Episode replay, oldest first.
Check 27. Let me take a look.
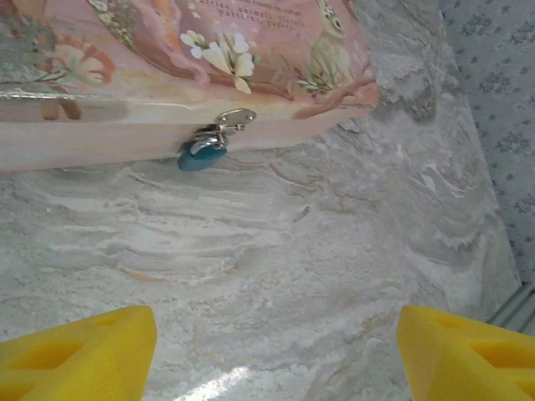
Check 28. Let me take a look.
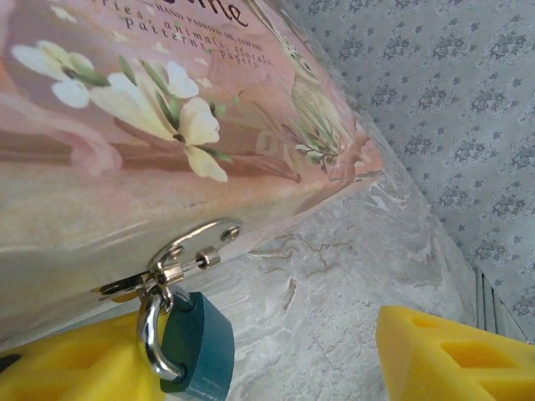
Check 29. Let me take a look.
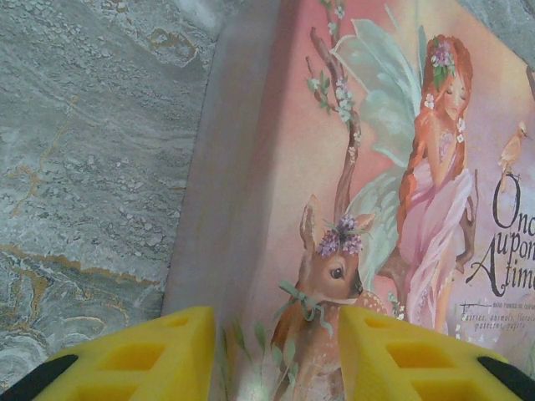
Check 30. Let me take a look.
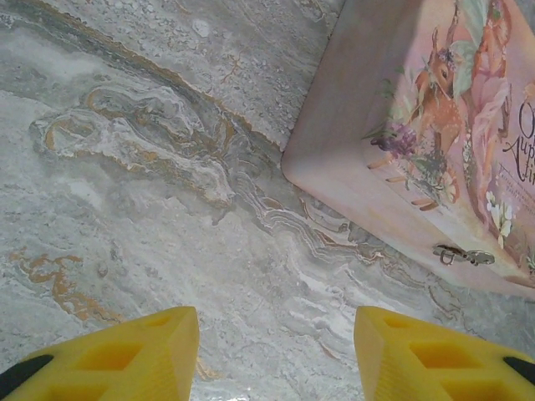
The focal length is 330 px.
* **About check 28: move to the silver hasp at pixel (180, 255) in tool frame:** left: 21 millimetres, up: 31 millimetres, back: 11 millimetres
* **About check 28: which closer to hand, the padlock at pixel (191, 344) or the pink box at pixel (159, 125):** the padlock
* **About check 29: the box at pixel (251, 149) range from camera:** 99 millimetres
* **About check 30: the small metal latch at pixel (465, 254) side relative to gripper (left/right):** right
